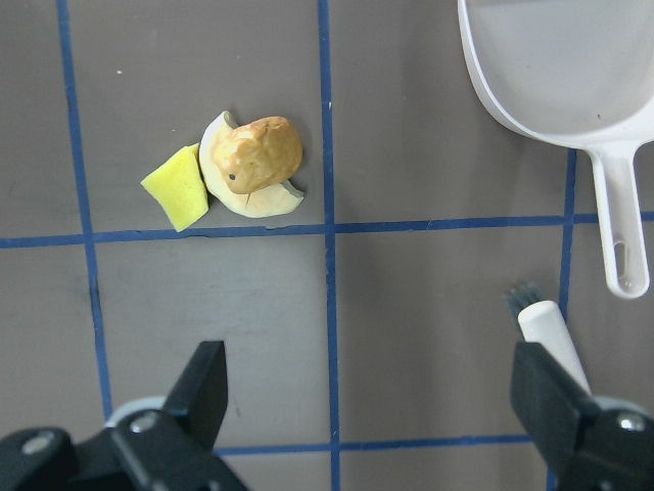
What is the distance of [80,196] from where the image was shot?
46.4 cm

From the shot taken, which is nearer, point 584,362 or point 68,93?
point 68,93

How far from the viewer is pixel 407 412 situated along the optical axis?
493 millimetres

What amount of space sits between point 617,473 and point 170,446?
84mm

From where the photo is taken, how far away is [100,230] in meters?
0.468

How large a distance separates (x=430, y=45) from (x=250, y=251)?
10.57 inches

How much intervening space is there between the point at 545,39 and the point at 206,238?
15.24 inches

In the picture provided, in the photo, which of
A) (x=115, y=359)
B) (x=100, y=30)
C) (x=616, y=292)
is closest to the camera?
(x=616, y=292)

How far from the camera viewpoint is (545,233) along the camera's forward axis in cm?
48.1

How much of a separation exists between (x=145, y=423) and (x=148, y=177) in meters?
0.368

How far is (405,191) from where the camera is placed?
474mm

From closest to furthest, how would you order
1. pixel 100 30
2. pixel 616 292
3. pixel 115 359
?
pixel 616 292
pixel 100 30
pixel 115 359

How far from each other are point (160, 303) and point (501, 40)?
426 mm

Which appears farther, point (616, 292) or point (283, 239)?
point (283, 239)

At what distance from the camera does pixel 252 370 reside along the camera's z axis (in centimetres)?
48.7

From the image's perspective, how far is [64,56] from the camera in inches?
17.51

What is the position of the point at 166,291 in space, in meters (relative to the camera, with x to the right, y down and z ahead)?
(-0.167, 0.047, 0.477)

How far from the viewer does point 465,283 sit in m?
0.483

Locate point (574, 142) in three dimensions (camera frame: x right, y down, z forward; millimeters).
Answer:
(217, -91, 421)

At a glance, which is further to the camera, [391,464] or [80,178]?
[391,464]

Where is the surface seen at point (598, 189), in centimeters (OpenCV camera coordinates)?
(22.8, -4.7, 40.3)

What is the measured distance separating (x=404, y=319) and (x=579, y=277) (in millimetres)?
186

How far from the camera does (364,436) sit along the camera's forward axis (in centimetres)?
49.5
